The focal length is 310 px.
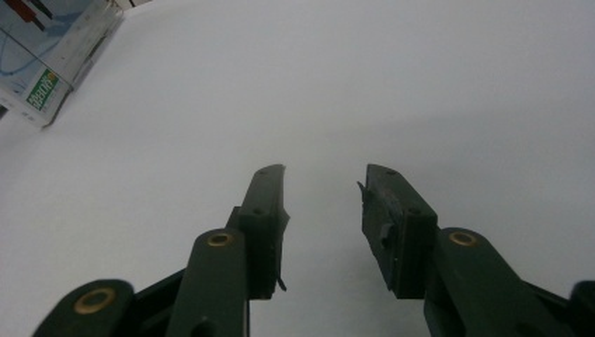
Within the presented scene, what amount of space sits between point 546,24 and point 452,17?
0.047 meters

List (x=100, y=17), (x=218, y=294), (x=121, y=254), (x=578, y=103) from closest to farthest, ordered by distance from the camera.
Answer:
(x=218, y=294) → (x=578, y=103) → (x=121, y=254) → (x=100, y=17)

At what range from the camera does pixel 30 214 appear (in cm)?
22.5

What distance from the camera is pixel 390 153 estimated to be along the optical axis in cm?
14.9

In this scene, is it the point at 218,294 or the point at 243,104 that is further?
the point at 243,104

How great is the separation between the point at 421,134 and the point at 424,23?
88mm

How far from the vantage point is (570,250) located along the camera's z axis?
104 mm

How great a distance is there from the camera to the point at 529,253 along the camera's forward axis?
0.107m

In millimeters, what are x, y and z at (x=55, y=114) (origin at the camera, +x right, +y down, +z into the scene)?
(-239, -54, 299)

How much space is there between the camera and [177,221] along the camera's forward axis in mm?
173

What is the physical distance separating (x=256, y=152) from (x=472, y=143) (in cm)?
11.2

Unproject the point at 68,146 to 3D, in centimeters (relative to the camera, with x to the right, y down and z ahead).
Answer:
(-19.6, -1.9, 26.0)

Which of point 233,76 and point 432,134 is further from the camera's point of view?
point 233,76

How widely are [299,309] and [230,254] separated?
0.072m

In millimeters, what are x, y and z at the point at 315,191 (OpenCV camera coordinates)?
(9, 11, 152)

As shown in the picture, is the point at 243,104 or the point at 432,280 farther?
the point at 243,104

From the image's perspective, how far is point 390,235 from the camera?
0.256 ft

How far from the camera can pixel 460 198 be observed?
0.413ft

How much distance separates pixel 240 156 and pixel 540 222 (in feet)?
0.476

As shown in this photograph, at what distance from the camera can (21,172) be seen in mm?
264

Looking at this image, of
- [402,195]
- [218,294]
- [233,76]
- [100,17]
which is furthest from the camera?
[100,17]

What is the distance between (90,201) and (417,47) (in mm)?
236

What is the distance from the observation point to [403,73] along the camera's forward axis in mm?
174
